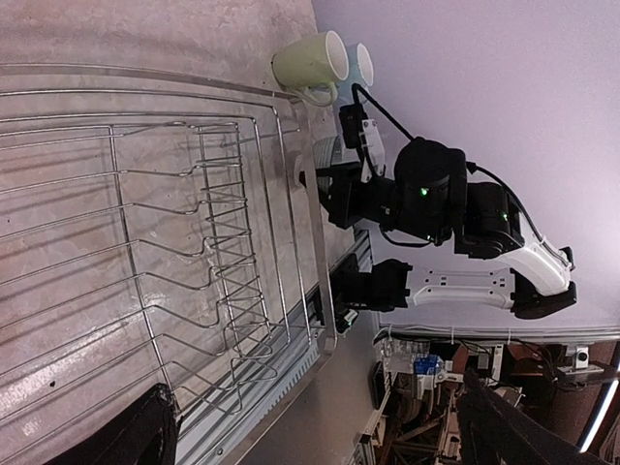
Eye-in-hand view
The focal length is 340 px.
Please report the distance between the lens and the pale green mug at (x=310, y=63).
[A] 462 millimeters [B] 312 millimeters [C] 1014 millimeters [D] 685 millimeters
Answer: [A]
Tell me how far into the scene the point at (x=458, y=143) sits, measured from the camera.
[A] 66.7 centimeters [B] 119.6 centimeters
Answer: [A]
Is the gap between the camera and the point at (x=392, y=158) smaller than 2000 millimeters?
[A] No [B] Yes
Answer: [B]
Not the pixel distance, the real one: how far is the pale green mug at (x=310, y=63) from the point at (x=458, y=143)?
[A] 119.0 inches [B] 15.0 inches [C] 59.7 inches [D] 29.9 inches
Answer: [B]
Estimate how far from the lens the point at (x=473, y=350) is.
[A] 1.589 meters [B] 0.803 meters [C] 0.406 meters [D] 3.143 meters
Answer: [B]
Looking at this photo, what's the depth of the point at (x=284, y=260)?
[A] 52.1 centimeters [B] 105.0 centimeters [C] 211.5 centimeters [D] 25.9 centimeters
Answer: [A]
